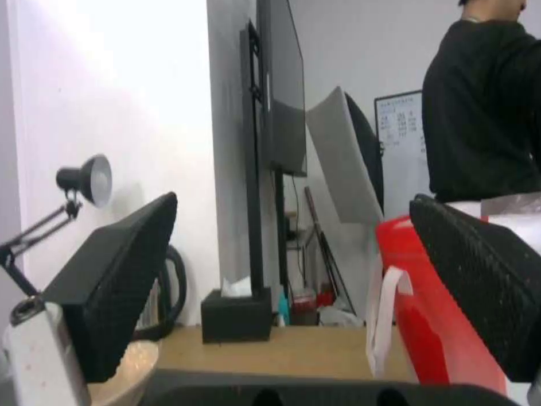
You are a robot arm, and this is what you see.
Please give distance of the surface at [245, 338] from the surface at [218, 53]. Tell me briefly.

It comes to 0.723 metres.

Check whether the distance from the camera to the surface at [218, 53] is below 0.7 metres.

no

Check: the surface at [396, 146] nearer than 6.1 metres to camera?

yes

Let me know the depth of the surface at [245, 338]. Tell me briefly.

Looks like 0.826 metres.

